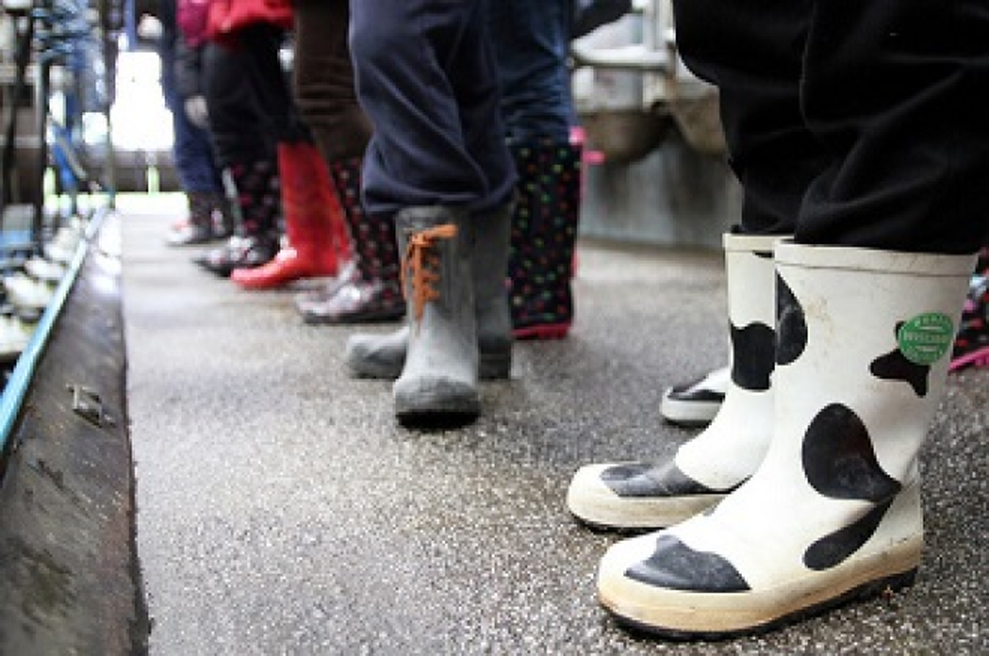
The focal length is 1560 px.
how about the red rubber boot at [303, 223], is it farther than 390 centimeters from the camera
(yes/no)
No.
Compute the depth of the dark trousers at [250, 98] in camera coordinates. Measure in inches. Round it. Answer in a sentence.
The distance between the lens and the dark trousers at [250, 98] is 116 inches.
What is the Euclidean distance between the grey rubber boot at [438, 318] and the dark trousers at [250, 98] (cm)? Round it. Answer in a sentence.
The direct distance between the grey rubber boot at [438, 318] and the dark trousers at [250, 98] works out to 123 centimeters.
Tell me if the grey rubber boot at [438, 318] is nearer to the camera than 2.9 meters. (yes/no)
Yes.
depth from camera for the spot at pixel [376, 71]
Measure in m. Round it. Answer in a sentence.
From where the picture was taken, the spot at pixel [376, 71] is about 1.82 meters away.
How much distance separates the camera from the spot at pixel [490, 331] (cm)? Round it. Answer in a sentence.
The depth of the spot at pixel [490, 331] is 203 centimeters.
